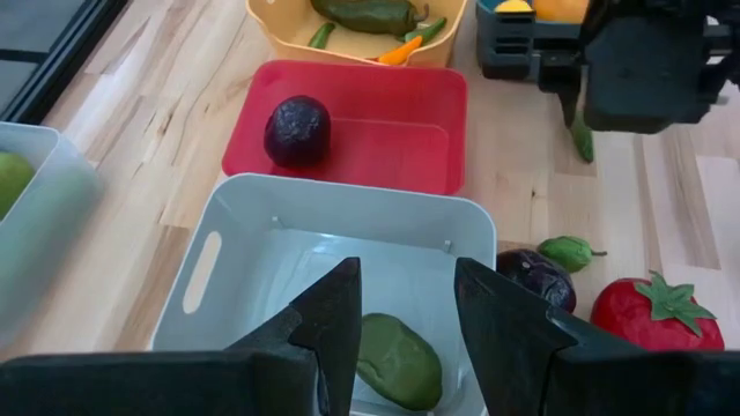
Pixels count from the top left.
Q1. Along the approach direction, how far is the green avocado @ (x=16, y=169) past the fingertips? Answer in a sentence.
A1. In the gripper's forward direction, the gap from the tips to the green avocado @ (x=16, y=169) measures 9.3 inches.

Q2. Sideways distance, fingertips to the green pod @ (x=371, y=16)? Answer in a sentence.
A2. Measured left/right from the fingertips, the green pod @ (x=371, y=16) sits 0.5 inches to the left.

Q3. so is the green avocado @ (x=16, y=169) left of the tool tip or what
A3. Yes.

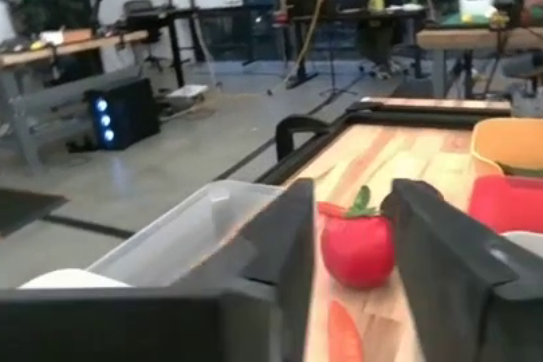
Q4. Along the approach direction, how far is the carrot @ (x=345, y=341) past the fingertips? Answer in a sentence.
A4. In the gripper's forward direction, the gap from the tips to the carrot @ (x=345, y=341) measures 5.6 inches.

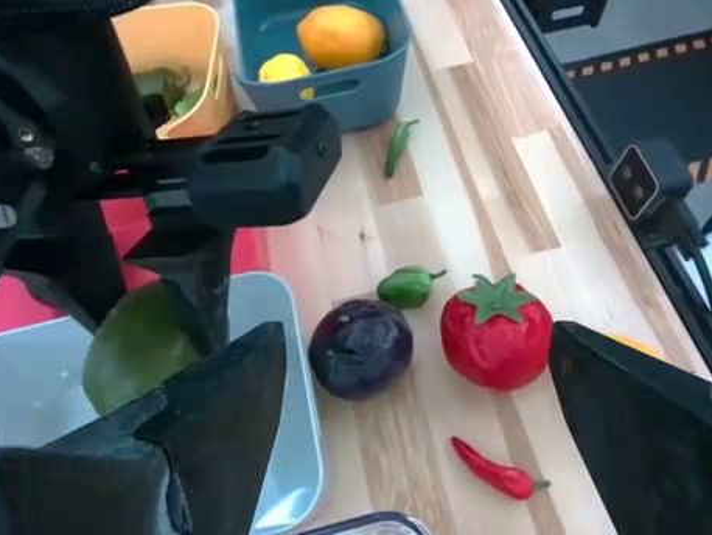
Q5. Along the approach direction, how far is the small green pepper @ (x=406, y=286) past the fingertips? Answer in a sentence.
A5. In the gripper's forward direction, the gap from the tips to the small green pepper @ (x=406, y=286) measures 8.9 inches.

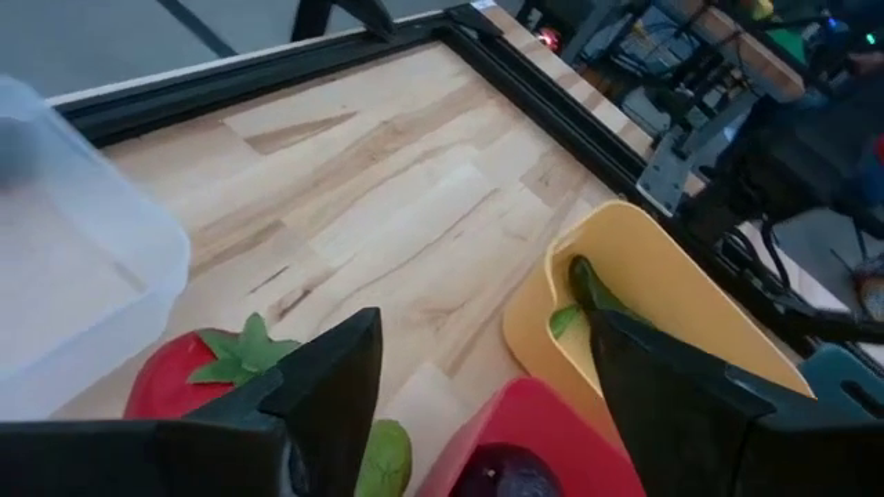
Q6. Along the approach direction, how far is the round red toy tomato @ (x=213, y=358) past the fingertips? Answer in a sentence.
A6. In the gripper's forward direction, the gap from the tips to the round red toy tomato @ (x=213, y=358) measures 2.0 inches.

